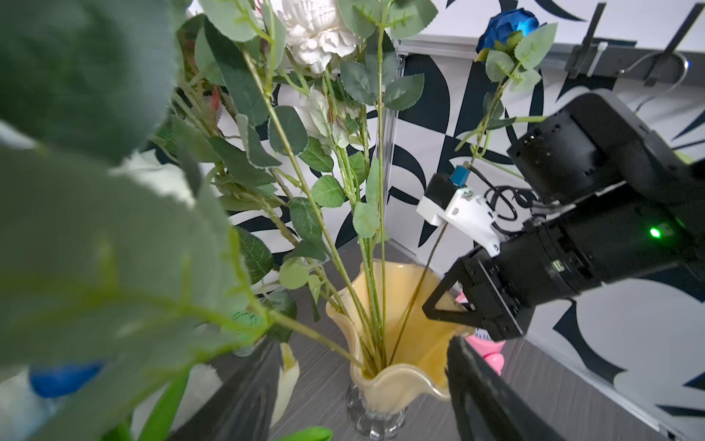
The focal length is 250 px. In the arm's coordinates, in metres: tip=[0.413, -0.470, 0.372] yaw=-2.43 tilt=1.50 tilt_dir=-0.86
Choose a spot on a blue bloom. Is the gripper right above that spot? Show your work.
Blue bloom: pixel (512, 20)
Where the gripper would land: below the picture
Error right in the picture ≈ 0.171 m
Error up in the picture ≈ 0.300 m
Picture right, in the arm's axes = (cos(yaw), sin(yaw)) = (cos(-2.43), sin(-2.43)) = (-0.757, -0.653)
Picture up, in the arm's axes = (-sin(yaw), cos(yaw)) = (0.653, -0.757)
Move = error right * picture right + error up * picture up = 0.171 * (-0.757, -0.653) + 0.300 * (0.653, -0.757) = (0.066, -0.339) m
Target = tip + move = (0.413, -0.470) + (0.066, -0.339) = (0.479, -0.809) m
Distance to move = sqrt(0.066^2 + (-0.339)^2) = 0.345 m
Lined up (within 0.02 m)? 0.345 >= 0.02, so no
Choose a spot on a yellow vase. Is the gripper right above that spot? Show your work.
Yellow vase: pixel (415, 375)
Where the gripper would land: below the picture
Error right in the picture ≈ 0.056 m
Error up in the picture ≈ 0.057 m
Picture right, in the arm's axes = (cos(yaw), sin(yaw)) = (cos(-2.43), sin(-2.43)) = (-0.757, -0.653)
Picture up, in the arm's axes = (-sin(yaw), cos(yaw)) = (0.653, -0.757)
Move = error right * picture right + error up * picture up = 0.056 * (-0.757, -0.653) + 0.057 * (0.653, -0.757) = (-0.005, -0.080) m
Target = tip + move = (0.413, -0.470) + (-0.005, -0.080) = (0.408, -0.550) m
Distance to move = sqrt((-0.005)^2 + (-0.080)^2) = 0.080 m
Lined up (within 0.02 m)? 0.080 >= 0.02, so no
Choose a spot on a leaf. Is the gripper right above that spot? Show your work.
Leaf: pixel (402, 94)
Where the gripper would land: below the picture
Error right in the picture ≈ 0.036 m
Error up in the picture ≈ 0.190 m
Picture right, in the arm's axes = (cos(yaw), sin(yaw)) = (cos(-2.43), sin(-2.43)) = (-0.757, -0.653)
Picture up, in the arm's axes = (-sin(yaw), cos(yaw)) = (0.653, -0.757)
Move = error right * picture right + error up * picture up = 0.036 * (-0.757, -0.653) + 0.190 * (0.653, -0.757) = (0.097, -0.167) m
Target = tip + move = (0.413, -0.470) + (0.097, -0.167) = (0.510, -0.637) m
Distance to move = sqrt(0.097^2 + (-0.167)^2) = 0.193 m
Lined up (within 0.02 m)? 0.193 >= 0.02, so no
